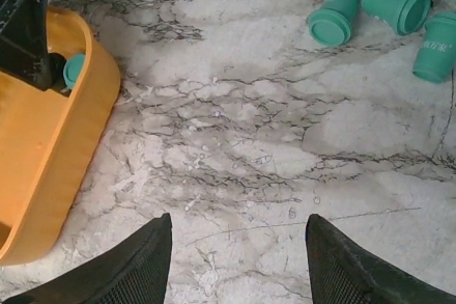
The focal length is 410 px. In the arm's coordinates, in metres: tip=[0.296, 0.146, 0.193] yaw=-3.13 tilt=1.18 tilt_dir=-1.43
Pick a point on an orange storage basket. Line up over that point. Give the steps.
Orange storage basket: at (1, 153)
Going straight down, the gripper lands at: (310, 262)
Error right in the picture ~ -0.322 m
Error up in the picture ~ 0.122 m
Picture right, in the arm's axes = (cos(yaw), sin(yaw)) = (cos(-3.13), sin(-3.13)) = (-1.000, -0.012)
Picture up, in the arm's axes = (-sin(yaw), cos(yaw)) = (0.012, -1.000)
Move = error right * picture right + error up * picture up = -0.322 * (-1.000, -0.012) + 0.122 * (0.012, -1.000) = (0.323, -0.118) m
New position = tip + move = (0.296, 0.146) + (0.323, -0.118) = (0.619, 0.028) m
Distance to move = sqrt(0.323**2 + (-0.118)**2) = 0.344 m
Lined up before moving (within 0.02 m)? 0.344 >= 0.02, so no
